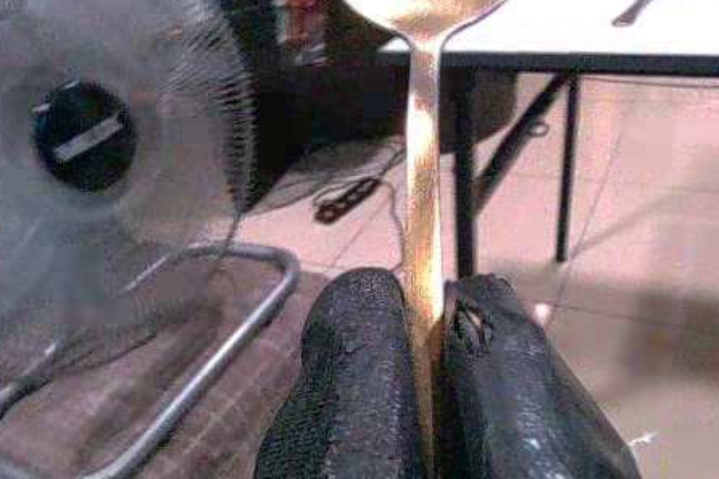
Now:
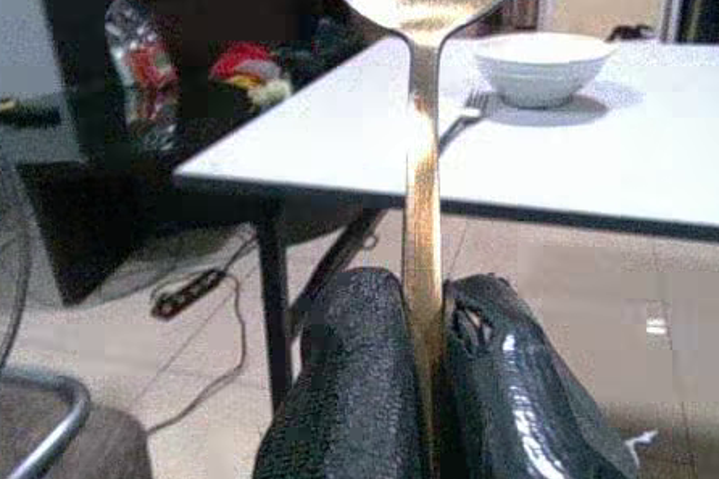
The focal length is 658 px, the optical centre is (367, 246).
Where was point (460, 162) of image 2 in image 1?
[656, 25]
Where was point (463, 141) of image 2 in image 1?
[654, 7]
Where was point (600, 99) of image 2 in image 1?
out of view
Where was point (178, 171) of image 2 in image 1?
[381, 50]
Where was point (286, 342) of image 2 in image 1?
[472, 219]
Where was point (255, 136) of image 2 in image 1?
hidden
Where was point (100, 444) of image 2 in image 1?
[313, 301]
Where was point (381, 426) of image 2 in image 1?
on the gripper
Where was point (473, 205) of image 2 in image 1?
[676, 60]
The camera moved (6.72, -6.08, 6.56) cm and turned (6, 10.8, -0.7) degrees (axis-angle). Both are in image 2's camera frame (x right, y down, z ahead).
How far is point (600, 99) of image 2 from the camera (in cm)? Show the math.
In image 1: out of view, so can't triangulate
Estimated depth: about 74.2 cm
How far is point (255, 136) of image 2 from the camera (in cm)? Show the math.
In image 1: hidden, so can't triangulate
Estimated depth: about 69.8 cm
